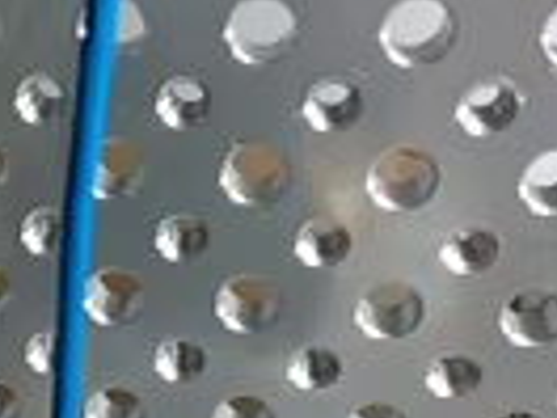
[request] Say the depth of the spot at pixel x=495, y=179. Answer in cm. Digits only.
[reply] 18.2
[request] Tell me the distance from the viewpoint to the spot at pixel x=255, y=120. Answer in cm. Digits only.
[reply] 17.9
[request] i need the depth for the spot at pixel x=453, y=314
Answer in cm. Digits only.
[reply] 18.9
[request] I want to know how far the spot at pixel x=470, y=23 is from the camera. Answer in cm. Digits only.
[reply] 17.4
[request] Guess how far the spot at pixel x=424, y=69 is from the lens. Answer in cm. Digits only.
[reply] 17.6
